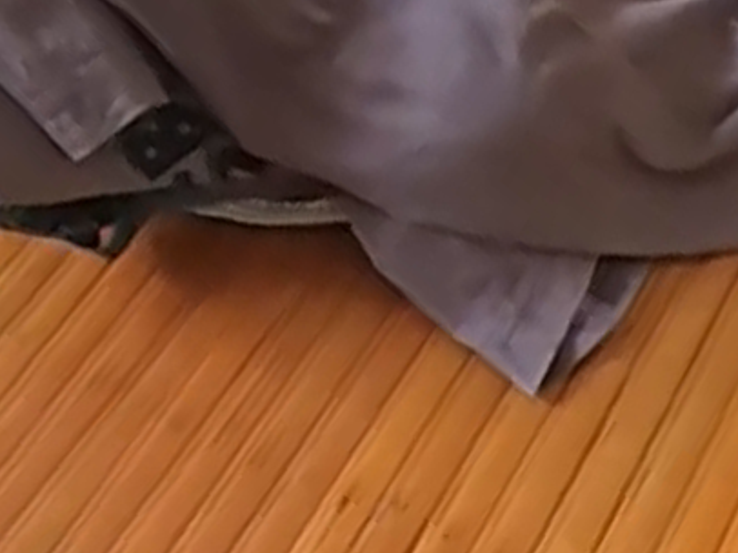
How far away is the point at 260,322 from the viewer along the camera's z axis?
0.49 m

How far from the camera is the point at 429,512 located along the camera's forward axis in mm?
434

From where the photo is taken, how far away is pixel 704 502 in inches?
16.61

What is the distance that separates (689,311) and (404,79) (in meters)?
0.12

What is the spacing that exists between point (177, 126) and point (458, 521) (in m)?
0.16

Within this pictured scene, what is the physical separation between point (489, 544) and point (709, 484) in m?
0.07

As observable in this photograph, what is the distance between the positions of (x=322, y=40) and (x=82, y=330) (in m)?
0.13

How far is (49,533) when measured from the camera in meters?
0.45

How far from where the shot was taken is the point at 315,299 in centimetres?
49.5

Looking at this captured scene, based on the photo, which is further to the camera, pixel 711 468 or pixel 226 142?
pixel 226 142

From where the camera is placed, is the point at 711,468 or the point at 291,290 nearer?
the point at 711,468

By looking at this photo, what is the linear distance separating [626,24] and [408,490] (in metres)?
0.18

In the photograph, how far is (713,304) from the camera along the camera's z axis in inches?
18.06

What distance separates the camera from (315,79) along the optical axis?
467 mm

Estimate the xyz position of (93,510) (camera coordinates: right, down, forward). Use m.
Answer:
(-0.087, 0.074, 0.450)

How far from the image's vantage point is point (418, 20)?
1.511 ft

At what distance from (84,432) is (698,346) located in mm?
205

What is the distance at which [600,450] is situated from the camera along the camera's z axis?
435 millimetres

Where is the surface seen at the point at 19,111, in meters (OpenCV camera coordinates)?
(-0.113, -0.054, 0.453)

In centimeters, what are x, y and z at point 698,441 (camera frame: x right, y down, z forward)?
(10.5, 5.2, 43.3)

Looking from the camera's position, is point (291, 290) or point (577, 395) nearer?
point (577, 395)
